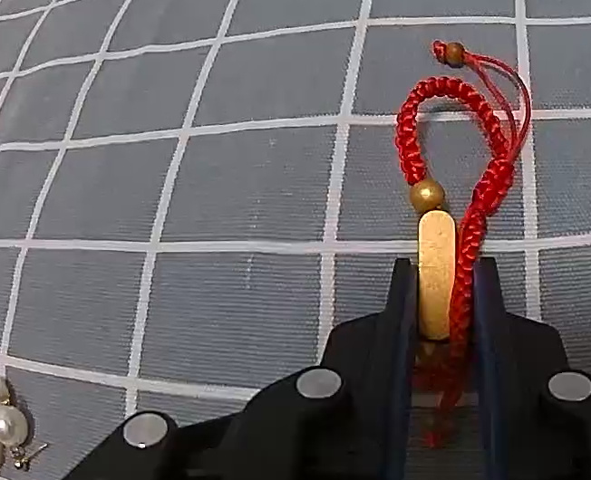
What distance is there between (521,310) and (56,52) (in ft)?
0.631

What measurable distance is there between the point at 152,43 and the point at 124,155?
4.6 centimetres

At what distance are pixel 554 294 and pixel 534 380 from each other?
4.5cm

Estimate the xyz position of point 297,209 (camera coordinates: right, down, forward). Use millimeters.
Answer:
(1, -8, 145)

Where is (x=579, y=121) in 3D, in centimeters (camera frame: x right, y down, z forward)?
(7.5, -3.0, 13.1)

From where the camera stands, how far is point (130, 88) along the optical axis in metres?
0.181

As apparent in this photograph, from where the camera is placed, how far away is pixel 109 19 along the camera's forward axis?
203 millimetres

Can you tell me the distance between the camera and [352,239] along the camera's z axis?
5.40 inches

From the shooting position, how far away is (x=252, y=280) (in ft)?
0.462

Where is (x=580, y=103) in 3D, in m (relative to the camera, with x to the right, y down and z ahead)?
(0.076, -0.036, 0.133)

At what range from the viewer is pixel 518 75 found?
14.2cm

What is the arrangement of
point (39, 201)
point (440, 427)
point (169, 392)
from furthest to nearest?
point (39, 201)
point (169, 392)
point (440, 427)

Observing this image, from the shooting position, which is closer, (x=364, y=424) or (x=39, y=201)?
(x=364, y=424)

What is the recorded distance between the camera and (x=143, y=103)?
0.578ft

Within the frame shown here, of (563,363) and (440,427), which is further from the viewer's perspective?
(440,427)

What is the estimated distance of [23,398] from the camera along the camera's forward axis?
0.480ft

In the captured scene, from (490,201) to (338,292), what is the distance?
0.042 metres

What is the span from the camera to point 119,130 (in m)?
0.174

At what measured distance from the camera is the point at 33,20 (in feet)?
0.722

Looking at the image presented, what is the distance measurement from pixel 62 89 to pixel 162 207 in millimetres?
76

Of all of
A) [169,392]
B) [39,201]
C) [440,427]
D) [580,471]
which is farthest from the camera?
[39,201]

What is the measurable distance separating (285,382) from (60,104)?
151 mm

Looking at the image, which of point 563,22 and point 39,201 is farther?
point 39,201
